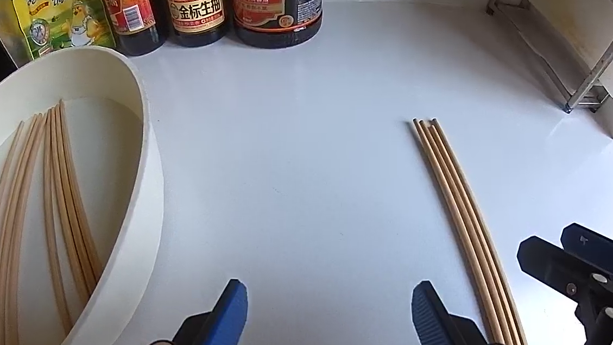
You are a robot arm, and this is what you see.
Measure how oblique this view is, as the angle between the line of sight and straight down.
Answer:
32 degrees.
